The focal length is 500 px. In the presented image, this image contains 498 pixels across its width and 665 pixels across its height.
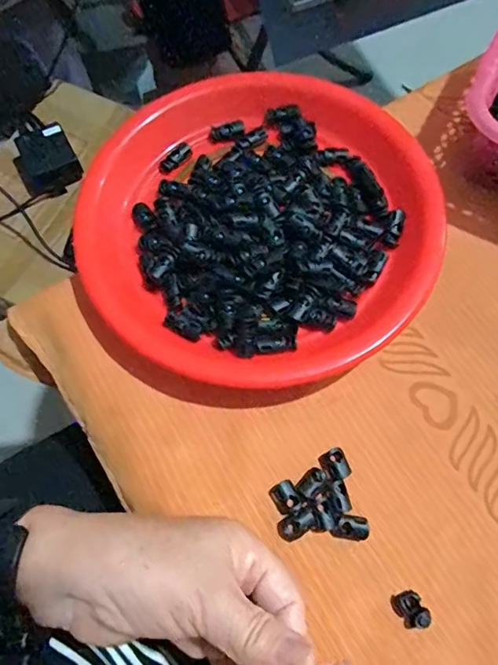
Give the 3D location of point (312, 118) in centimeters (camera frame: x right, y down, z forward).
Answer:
(5.1, -17.3, 40.9)

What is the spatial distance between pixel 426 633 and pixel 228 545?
0.478 feet

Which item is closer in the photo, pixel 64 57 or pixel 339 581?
pixel 339 581

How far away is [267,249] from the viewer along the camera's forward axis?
0.345 meters

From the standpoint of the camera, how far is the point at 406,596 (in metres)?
0.307

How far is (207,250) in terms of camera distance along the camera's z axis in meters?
0.347

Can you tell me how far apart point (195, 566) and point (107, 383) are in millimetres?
147

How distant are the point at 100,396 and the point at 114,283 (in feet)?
0.263

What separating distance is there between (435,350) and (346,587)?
0.170 meters

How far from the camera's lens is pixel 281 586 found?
25.5 cm

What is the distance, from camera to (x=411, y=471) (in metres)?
0.336

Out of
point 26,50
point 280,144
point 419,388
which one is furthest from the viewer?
point 26,50

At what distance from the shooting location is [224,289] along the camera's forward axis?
34.4cm

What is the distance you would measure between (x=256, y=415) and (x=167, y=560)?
0.132 m

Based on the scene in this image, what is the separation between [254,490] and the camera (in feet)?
1.078

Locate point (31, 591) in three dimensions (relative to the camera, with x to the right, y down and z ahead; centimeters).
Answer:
(-9.9, 11.7, 22.9)

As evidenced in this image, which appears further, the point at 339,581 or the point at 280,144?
the point at 280,144

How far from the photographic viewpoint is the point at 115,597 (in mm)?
221

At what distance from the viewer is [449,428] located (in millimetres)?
346

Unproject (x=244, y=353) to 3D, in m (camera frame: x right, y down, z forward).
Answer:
(-0.003, 0.014, 0.335)

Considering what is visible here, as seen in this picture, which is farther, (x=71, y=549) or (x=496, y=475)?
(x=496, y=475)

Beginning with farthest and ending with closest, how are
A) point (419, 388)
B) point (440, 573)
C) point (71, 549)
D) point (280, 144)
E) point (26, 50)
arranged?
point (26, 50) → point (280, 144) → point (419, 388) → point (440, 573) → point (71, 549)

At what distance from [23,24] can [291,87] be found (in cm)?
72.8
